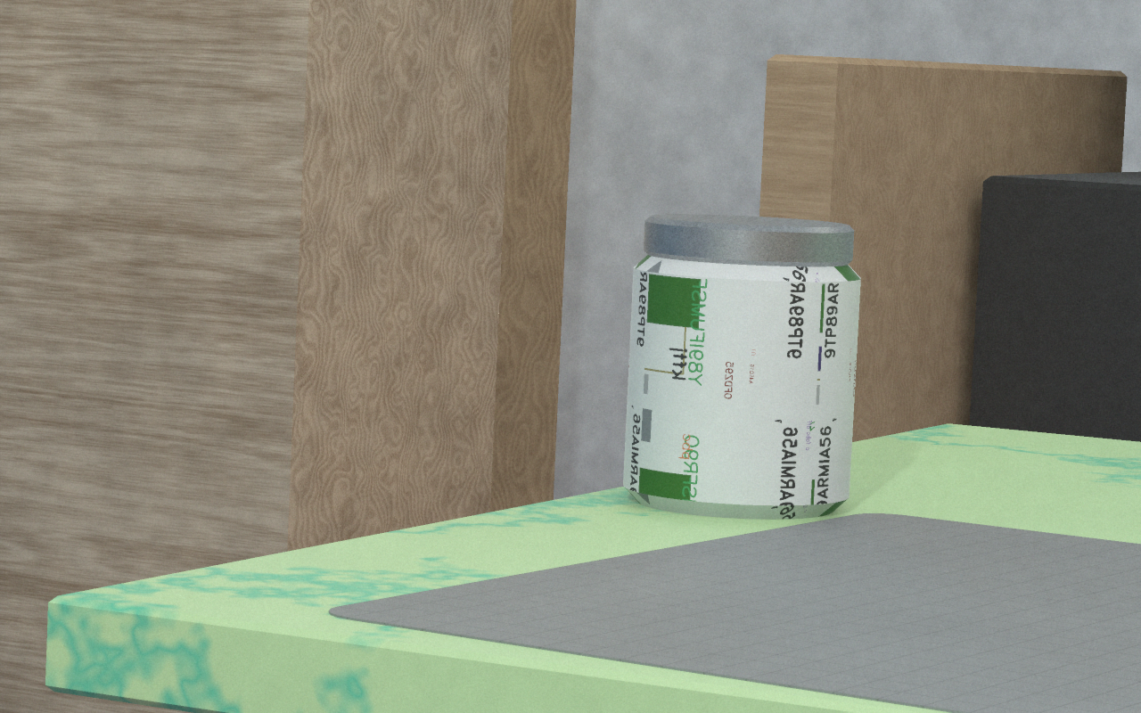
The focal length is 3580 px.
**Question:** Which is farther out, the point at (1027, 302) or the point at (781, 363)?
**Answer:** point at (1027, 302)

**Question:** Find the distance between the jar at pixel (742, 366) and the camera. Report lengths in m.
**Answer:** 1.32

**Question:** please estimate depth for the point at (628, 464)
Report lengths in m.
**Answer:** 1.36

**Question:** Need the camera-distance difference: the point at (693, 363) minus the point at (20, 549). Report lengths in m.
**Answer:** -1.27

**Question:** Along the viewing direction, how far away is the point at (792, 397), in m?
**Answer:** 1.33

